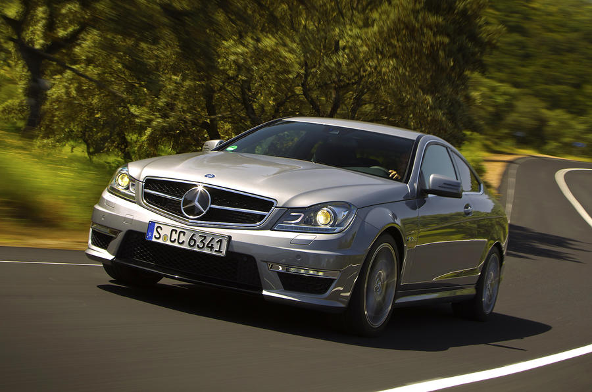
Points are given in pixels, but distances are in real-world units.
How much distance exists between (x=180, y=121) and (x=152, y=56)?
472 centimetres

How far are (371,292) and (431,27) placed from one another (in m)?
15.6

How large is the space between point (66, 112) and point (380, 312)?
708 inches

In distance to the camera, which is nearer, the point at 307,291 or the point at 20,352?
the point at 20,352

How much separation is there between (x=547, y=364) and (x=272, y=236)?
243 cm

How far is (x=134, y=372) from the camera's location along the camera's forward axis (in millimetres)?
3896

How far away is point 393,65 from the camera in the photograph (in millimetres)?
19328

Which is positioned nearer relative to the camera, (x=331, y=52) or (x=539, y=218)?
(x=331, y=52)

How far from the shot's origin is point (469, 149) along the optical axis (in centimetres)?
4941

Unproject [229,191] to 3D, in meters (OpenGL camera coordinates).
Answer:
(-0.45, 0.03, -5.35)

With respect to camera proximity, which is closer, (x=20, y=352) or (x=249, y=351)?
(x=20, y=352)

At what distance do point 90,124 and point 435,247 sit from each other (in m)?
18.2

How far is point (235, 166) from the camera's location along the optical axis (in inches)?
230

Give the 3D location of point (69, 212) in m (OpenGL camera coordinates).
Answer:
(-3.11, -0.23, -10.89)

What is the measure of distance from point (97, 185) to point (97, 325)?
7485mm

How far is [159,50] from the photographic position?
484 inches

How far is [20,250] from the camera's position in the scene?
8078mm

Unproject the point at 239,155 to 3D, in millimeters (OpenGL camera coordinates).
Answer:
(-466, 332, -6508)

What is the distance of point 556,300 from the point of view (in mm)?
10695

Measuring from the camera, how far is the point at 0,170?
35.2 feet

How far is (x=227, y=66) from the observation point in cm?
1828

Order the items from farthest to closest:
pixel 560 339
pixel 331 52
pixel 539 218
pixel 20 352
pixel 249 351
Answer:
pixel 539 218
pixel 331 52
pixel 560 339
pixel 249 351
pixel 20 352

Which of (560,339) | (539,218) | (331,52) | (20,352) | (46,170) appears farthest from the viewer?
(539,218)
